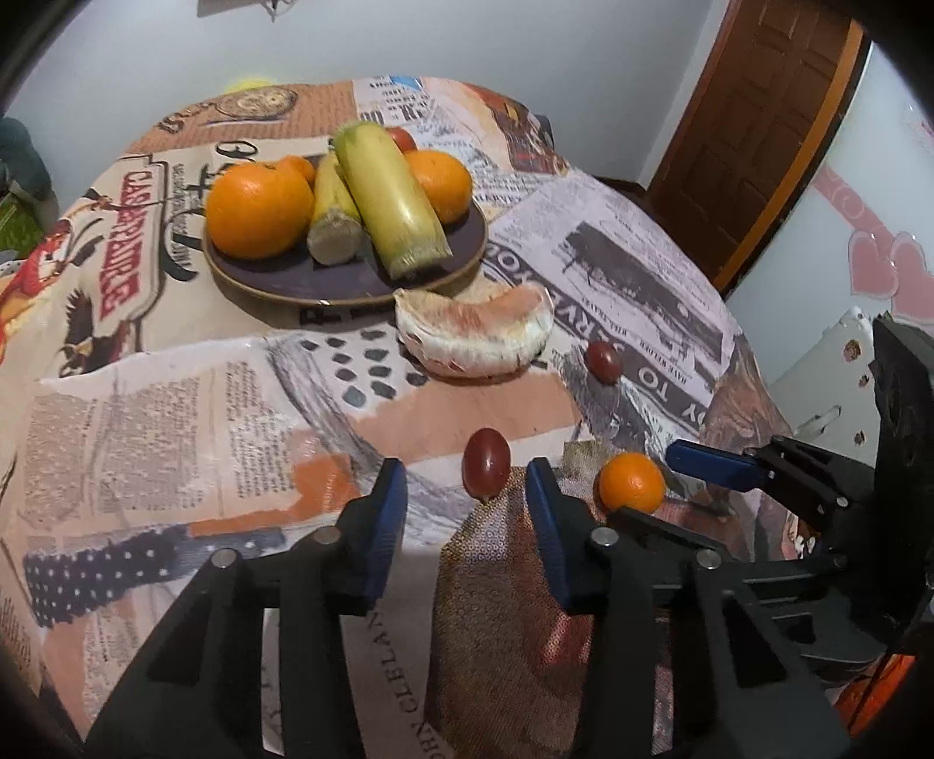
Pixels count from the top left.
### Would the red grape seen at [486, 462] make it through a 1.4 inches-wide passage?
yep

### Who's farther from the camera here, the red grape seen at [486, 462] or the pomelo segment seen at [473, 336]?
the pomelo segment

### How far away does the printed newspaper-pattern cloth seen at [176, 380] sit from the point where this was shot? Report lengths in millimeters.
134 millimeters

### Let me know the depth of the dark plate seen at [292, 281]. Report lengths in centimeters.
17.7 centimeters

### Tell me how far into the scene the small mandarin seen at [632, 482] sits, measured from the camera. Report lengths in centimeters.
14.5 centimeters

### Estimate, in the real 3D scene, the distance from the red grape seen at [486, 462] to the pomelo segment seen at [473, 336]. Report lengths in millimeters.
60 millimeters

